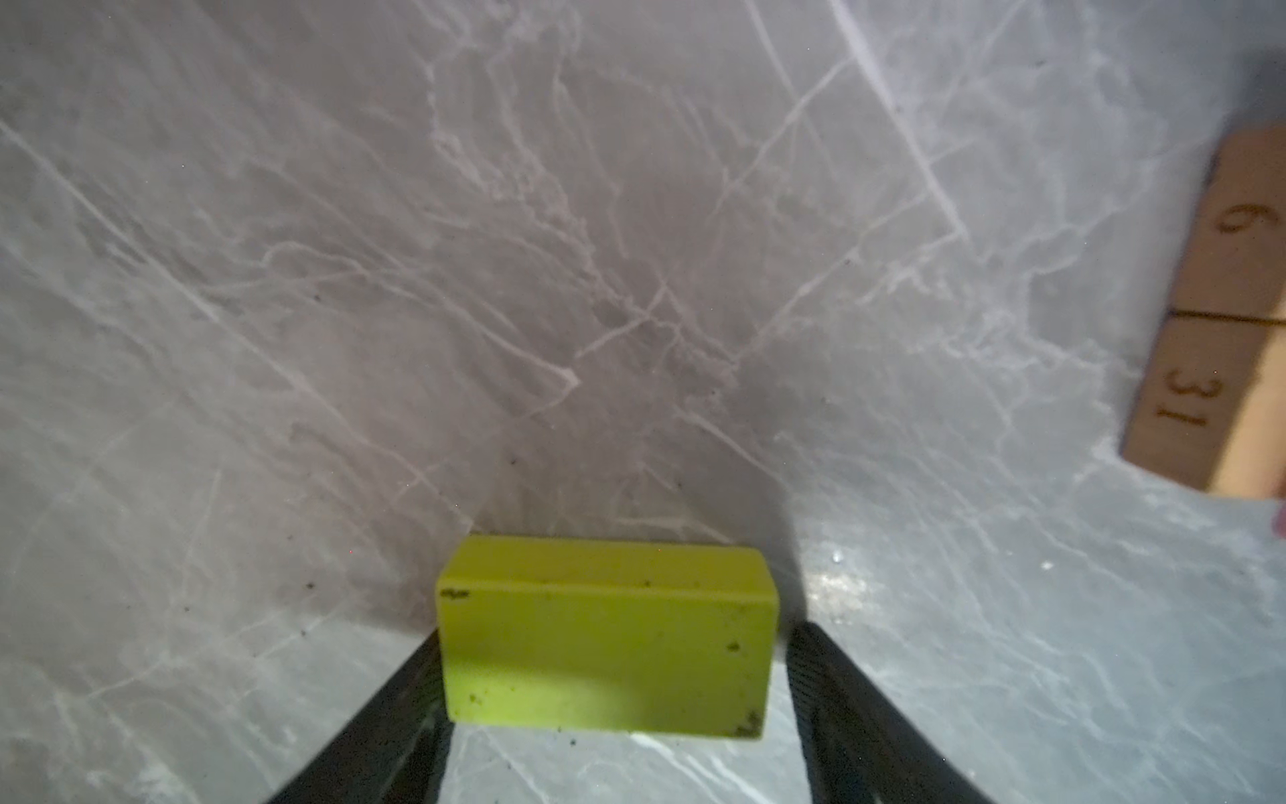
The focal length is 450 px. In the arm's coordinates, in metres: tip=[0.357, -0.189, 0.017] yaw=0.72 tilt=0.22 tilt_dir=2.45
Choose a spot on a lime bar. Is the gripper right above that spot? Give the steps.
Lime bar: at (605, 652)
Spot straight below the gripper: (623, 655)
Gap right in the image ≈ -0.003 m
Gap up in the image ≈ 0.010 m
Image right, in the arm's axes = (cos(yaw), sin(yaw)) = (cos(0.72), sin(0.72)) = (0.752, 0.659)
Image up, in the arm's axes = (-sin(yaw), cos(yaw)) = (-0.659, 0.752)
Move = gap right · image right + gap up · image up = -0.003 · (0.752, 0.659) + 0.010 · (-0.659, 0.752) = (-0.009, 0.006) m
New position = tip + move = (0.357, -0.189) + (-0.009, 0.006) = (0.348, -0.183) m
Length of the move = √((-0.009)² + 0.006²) = 0.011 m
Lined up (within 0.02 m)? 0.011 < 0.02, so yes
